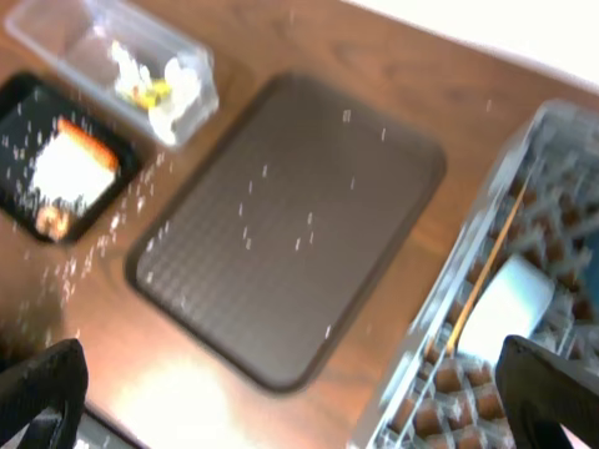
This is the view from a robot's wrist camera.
Prompt: How far back from the lens is the white bowl @ (511, 299), in mm? No need to be exact. Just the number.
Response: 390

Prompt: Please report how much more distance separates the camera from the surface at (456, 45) than from the surface at (583, 142). Give it in mm. No need to be exact. Just the number.
Response: 138

Prompt: I need to know: is the orange carrot @ (86, 147) over 390 mm from the camera? (yes/no)
Response: Yes

Prompt: Can you tell if the surface at (95, 233) is closer to the camera than the surface at (92, 419)? (yes/no)
Response: No

Prompt: In the actual world, the orange carrot @ (86, 147) is how far from the surface at (92, 419), in mm? No need to be exact. Just the number.
Response: 377

Prompt: Where along the depth axis is the surface at (216, 107), counting from the camera, in mm? No need to be exact. Just the number.
Response: 624

Prompt: Straight-line distance, the surface at (456, 45) to the white bowl @ (511, 299), in mm? No need to be exact. Just the number.
Response: 441

